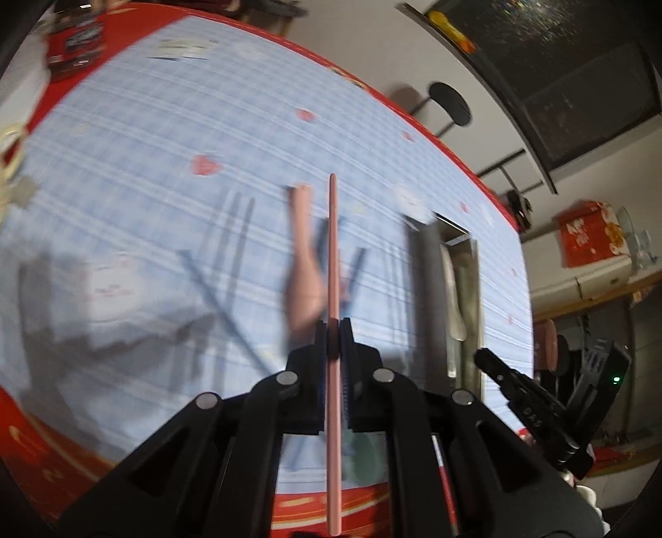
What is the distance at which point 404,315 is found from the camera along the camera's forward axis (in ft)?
0.921

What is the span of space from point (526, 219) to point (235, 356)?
1.560m

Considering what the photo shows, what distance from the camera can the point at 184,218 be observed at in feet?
0.601

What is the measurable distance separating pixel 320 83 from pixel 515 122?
1288 millimetres

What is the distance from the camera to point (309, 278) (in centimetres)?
21.3

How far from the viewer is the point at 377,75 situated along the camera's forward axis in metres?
0.948

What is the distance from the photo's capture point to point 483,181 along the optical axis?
1409 millimetres

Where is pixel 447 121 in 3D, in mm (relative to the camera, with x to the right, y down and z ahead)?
(609, -758, 1079)

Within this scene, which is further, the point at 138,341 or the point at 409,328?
the point at 409,328

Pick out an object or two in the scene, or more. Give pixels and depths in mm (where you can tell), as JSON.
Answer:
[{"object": "pink spoon", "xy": [304, 265], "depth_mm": 219}, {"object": "steel tray", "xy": [476, 298], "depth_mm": 320}, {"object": "pink chopstick", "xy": [333, 257], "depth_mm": 143}, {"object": "worktop", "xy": [124, 145]}]

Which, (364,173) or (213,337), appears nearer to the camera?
(213,337)

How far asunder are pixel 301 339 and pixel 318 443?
0.098 m

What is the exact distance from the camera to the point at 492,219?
557 mm

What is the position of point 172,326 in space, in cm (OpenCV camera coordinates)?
(-11.6, 4.4, 15.7)

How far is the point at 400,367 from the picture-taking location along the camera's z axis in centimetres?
25.7

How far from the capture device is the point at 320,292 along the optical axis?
0.683 feet

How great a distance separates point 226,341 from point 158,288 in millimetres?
67
